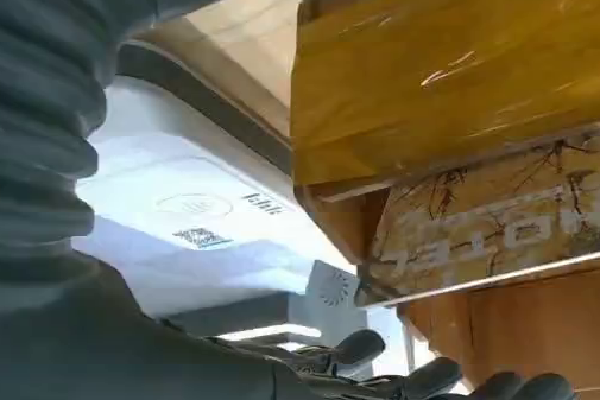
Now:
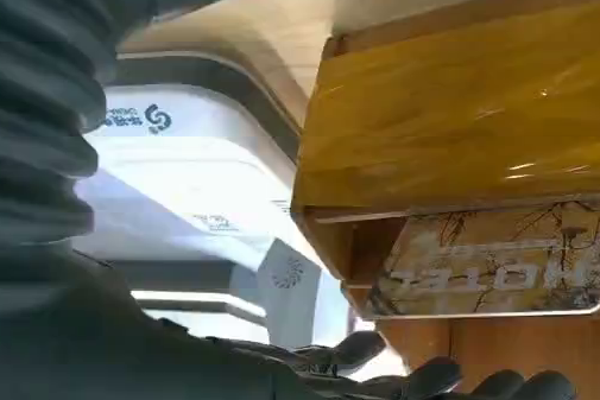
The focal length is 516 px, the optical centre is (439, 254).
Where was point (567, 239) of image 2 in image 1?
moved
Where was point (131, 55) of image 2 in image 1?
hidden
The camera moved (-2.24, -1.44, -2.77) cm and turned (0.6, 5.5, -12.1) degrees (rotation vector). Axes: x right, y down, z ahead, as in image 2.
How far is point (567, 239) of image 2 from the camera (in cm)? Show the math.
In image 1: it moved, so can't triangulate
Estimated depth ≈ 11.8 cm
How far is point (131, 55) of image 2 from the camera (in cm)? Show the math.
In image 1: hidden, so can't triangulate
Estimated depth ≈ 18.8 cm
